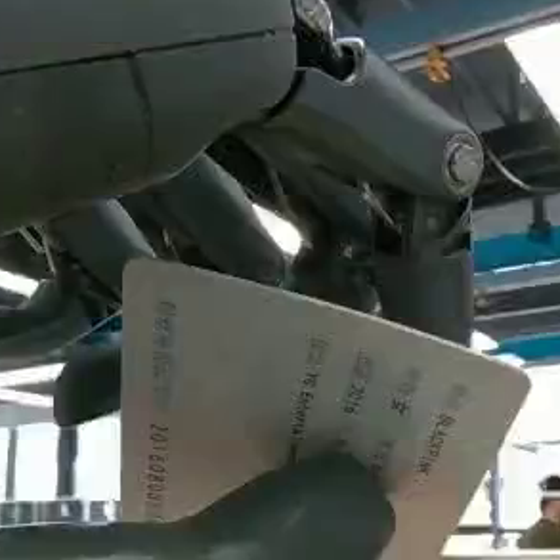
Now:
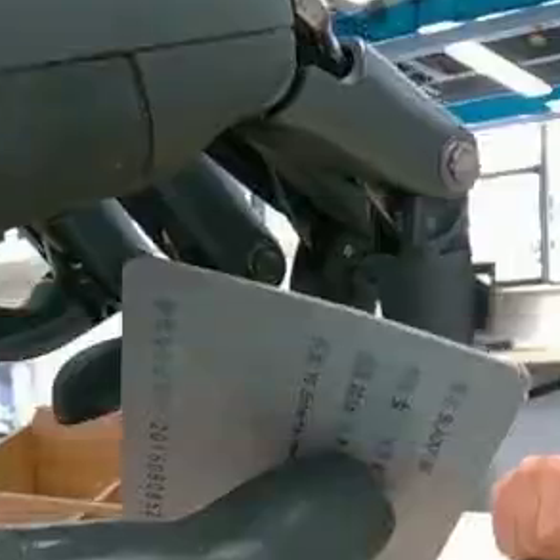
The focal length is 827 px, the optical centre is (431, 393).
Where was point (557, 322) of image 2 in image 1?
out of view
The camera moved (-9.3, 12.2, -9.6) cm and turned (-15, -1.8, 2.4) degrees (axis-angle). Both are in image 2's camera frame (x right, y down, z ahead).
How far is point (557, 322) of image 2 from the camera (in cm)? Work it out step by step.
Match in image 1: out of view, so can't triangulate
Depth ≈ 291.3 cm
